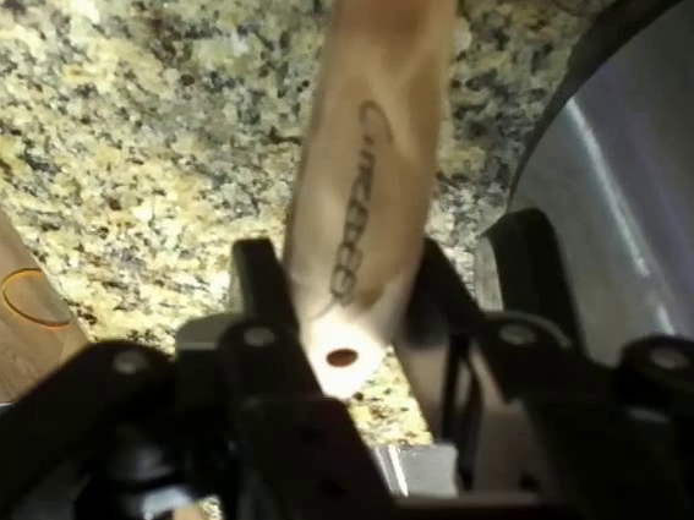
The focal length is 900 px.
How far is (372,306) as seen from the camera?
0.150m

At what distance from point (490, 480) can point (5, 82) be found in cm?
25.4

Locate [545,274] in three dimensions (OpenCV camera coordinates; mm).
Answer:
(53, 4, 261)

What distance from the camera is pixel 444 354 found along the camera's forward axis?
0.143 m

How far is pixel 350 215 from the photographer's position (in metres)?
0.146

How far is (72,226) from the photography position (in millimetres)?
376

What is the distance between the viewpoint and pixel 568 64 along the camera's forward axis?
1.006 feet

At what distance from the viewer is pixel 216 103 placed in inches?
12.81

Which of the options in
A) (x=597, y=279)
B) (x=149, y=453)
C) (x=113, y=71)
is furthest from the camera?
(x=113, y=71)

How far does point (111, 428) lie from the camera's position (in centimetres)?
10.6

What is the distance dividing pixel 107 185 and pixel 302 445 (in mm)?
280

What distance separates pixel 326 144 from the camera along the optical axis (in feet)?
0.476

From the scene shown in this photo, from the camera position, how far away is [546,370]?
0.127 meters

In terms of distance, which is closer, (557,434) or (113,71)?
(557,434)

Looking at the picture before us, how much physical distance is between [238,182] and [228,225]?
0.027 metres

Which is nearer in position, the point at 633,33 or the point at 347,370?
the point at 347,370

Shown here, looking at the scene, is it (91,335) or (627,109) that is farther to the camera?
(91,335)

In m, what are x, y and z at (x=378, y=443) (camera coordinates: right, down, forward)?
(0.016, 0.102, 0.517)

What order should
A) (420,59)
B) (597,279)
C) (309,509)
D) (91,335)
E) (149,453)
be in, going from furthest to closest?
(91,335)
(597,279)
(420,59)
(149,453)
(309,509)

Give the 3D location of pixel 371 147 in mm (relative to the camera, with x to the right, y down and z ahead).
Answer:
(4, -18, 143)

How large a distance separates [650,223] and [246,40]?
14.5 cm

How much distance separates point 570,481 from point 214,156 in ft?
0.876

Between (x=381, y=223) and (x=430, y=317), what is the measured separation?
1.8cm
